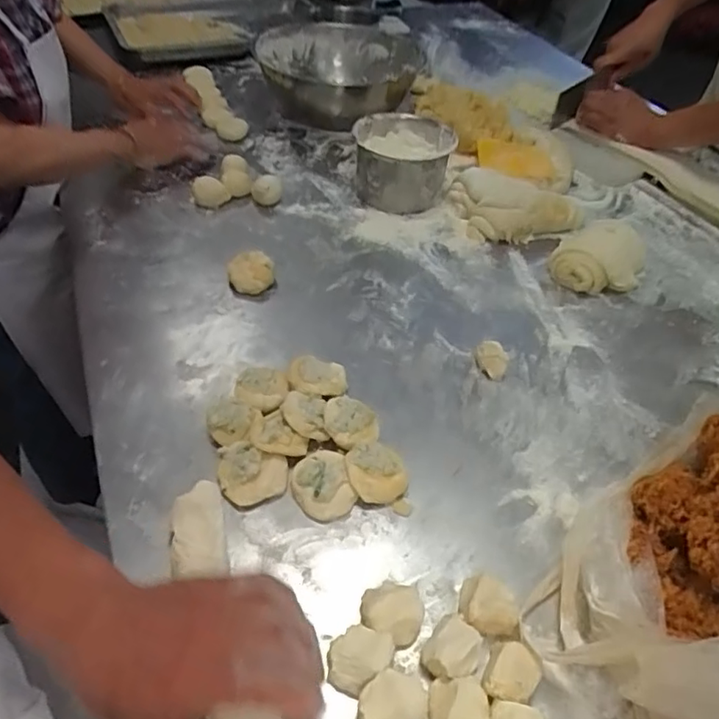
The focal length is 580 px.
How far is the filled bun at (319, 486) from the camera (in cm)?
51.9
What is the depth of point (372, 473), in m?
0.520
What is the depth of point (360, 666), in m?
0.410
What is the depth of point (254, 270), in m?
0.710
